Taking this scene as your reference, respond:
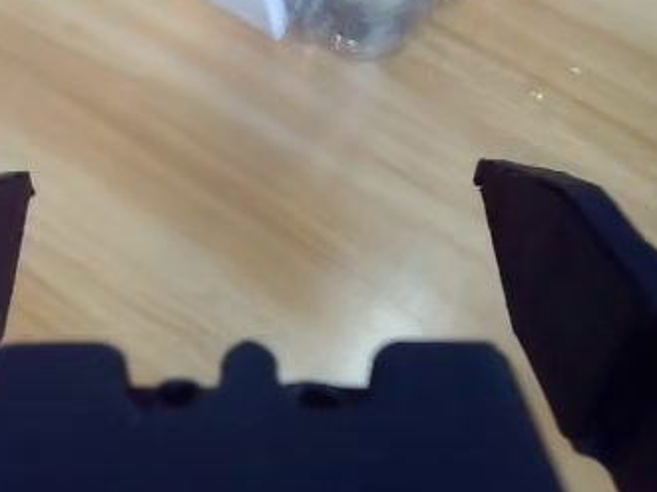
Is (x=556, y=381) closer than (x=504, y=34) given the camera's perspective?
Yes

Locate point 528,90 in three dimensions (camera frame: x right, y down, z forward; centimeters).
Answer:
(11.1, -8.7, 34.3)

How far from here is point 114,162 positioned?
34.1 centimetres

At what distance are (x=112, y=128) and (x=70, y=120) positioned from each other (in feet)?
0.089

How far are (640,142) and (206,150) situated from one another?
24.1cm

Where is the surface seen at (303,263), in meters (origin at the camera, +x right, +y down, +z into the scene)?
(-0.015, 0.010, 0.345)

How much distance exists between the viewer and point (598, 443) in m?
0.092

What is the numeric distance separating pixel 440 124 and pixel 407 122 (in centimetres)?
1.9

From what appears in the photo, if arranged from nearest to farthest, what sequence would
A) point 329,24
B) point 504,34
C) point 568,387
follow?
point 568,387 → point 329,24 → point 504,34

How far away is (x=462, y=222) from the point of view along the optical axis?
34.5 centimetres

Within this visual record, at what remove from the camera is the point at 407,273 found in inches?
13.61

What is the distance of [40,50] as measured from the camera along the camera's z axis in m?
0.338

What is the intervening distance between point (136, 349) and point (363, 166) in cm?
17.2

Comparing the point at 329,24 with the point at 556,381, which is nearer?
the point at 556,381

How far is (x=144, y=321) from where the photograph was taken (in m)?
0.344

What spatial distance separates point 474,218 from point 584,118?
8.0 centimetres

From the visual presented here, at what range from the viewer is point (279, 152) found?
0.342 meters

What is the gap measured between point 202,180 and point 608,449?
0.283 metres

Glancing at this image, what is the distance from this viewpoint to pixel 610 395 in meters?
0.088

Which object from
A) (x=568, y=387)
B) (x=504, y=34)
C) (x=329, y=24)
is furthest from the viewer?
(x=504, y=34)

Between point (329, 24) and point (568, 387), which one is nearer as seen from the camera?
point (568, 387)

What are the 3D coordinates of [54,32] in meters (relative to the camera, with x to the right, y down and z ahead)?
(-0.167, -0.131, 0.338)

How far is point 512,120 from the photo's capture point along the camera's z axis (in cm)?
34.4
